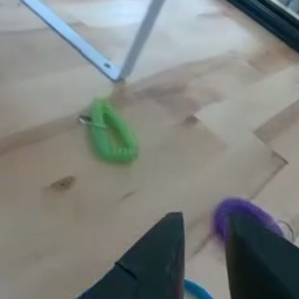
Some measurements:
**Camera-to-point (x=104, y=110) range, in mm? Answer in JSON.**
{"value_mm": 312}

**Camera-to-point (x=84, y=26) range, in mm? Answer in JSON.**
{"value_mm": 411}

**Camera-to-point (x=211, y=54) range, in mm? Answer in JSON.**
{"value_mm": 486}

**Camera-to-point (x=4, y=158) range, in mm? Answer in JSON.**
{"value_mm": 253}

**Camera-to-point (x=279, y=48) range, in mm? Answer in JSON.**
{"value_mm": 589}

**Camera-to-point (x=264, y=208) range, in mm? Answer in JSON.**
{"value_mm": 315}

**Camera distance of point (x=229, y=243), in mm? Answer in JSON.**
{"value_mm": 98}

